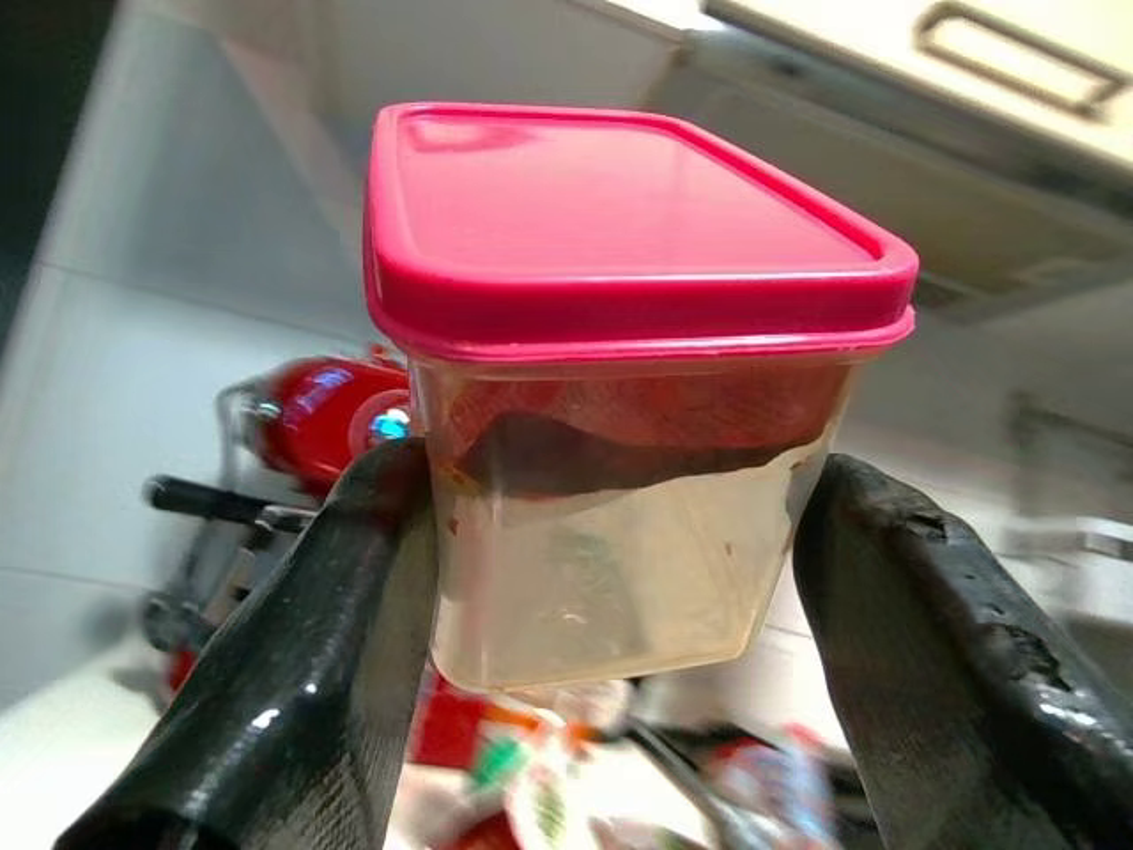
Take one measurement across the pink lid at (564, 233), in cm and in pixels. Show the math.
Actual span: about 6.1 cm
Edge pixels: (365, 233), (891, 233)
Apparent span = 891 - 365 = 526 px
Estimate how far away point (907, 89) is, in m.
0.597
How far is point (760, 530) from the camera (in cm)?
9.4
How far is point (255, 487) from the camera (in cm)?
61.7
